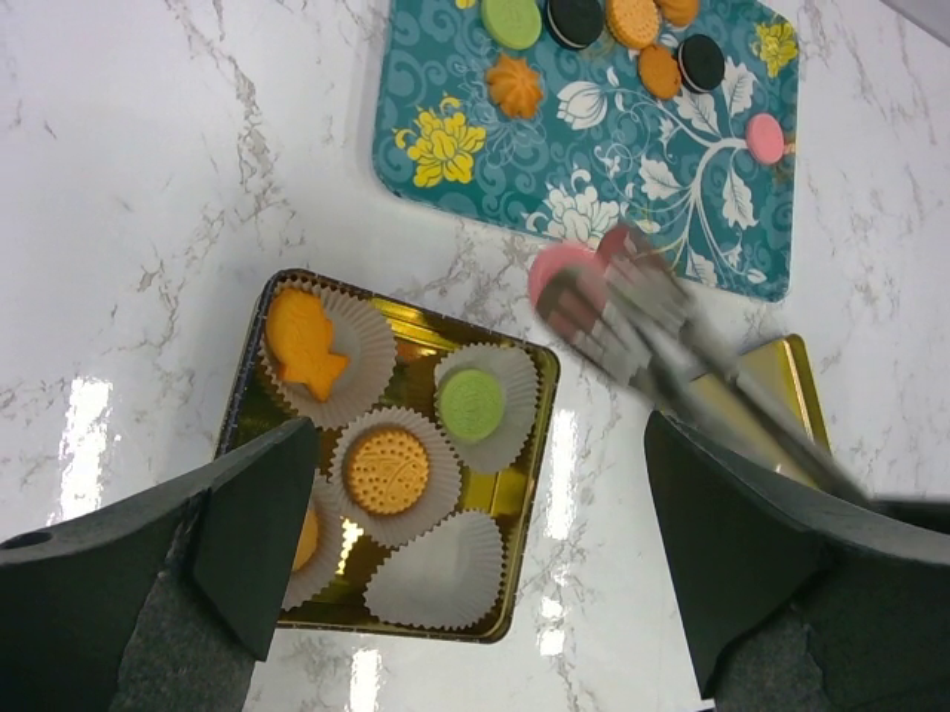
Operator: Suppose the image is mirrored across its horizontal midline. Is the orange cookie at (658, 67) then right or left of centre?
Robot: Right.
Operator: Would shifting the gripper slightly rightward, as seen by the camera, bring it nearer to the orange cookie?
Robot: Yes.
